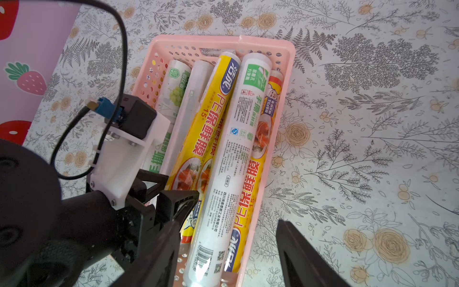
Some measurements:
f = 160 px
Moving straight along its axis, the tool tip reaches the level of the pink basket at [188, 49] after 0.276 metres.
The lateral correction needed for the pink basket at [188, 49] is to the left.
